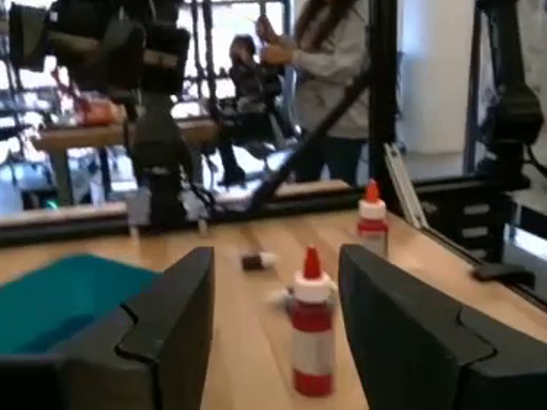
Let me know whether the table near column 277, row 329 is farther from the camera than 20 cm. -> yes
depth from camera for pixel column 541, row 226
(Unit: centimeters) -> Roughly 267 cm.
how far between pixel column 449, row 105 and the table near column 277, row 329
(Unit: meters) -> My estimate is 3.83 m.
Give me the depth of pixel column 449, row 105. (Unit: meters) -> I'd say 3.91 m.
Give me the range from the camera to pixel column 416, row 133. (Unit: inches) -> Maybe 162 in.
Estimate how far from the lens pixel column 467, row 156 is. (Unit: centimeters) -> Pixel column 467, row 156 sits about 323 cm away.
